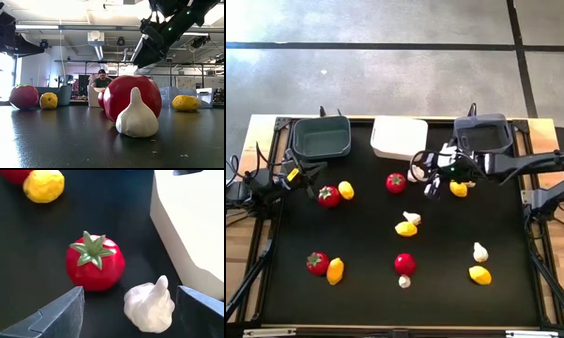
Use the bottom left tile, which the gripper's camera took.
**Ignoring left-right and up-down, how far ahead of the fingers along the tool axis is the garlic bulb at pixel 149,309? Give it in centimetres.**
7

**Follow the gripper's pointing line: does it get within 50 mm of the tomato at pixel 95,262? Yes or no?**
Yes

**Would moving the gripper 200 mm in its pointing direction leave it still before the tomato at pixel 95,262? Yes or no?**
No

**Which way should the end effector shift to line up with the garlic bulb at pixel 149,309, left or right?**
right

